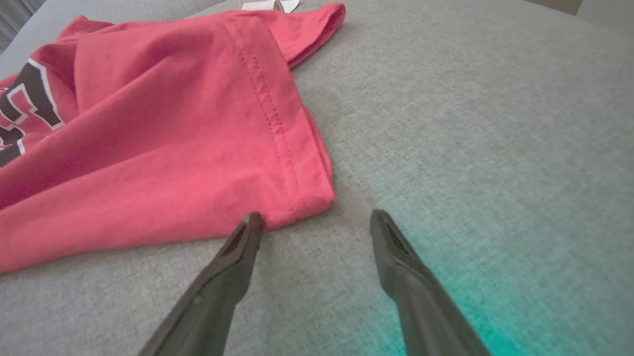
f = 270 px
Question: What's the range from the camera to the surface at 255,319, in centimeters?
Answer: Approx. 9 cm.

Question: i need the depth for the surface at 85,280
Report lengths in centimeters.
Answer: Approx. 10 cm.

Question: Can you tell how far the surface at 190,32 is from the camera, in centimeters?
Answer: Approx. 13 cm.

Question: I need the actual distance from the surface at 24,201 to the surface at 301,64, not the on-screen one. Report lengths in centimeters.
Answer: Approx. 16 cm.

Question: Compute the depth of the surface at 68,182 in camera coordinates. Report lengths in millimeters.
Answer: Approx. 116 mm.

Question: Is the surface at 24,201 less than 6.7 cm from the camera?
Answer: Nope.

